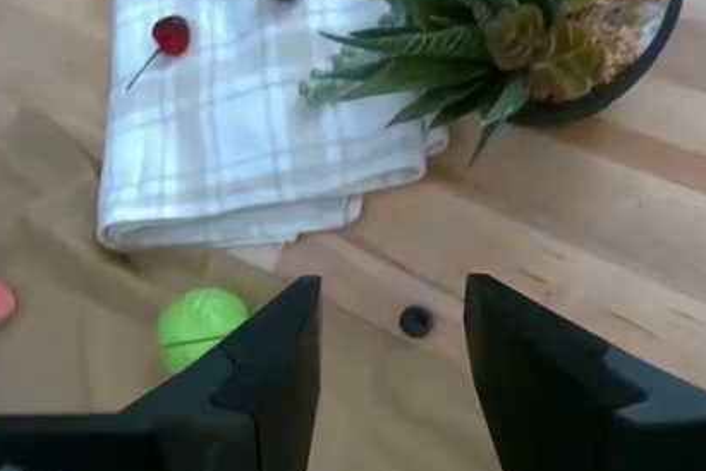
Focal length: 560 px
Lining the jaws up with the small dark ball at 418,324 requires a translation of 2.5 centimeters right and 9.5 centimeters down.
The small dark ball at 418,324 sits 27.1 centimeters from the camera.
